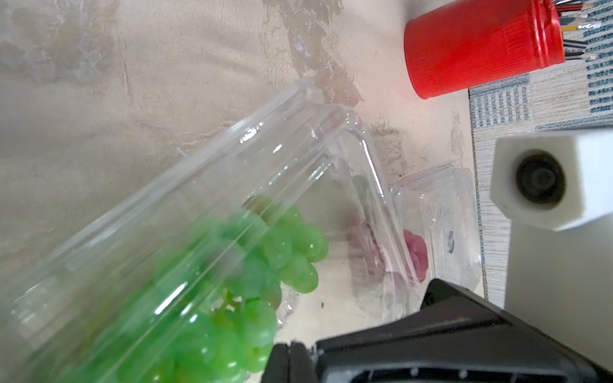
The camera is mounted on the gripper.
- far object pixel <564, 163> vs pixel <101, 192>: Pixel <101, 192>
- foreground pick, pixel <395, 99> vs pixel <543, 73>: Pixel <395, 99>
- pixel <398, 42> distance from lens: 15.6 inches
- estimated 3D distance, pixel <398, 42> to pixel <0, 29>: 15.4 inches
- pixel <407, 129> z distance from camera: 15.7 inches
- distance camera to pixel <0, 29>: 4.4 inches
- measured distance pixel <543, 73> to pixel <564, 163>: 27.3 inches
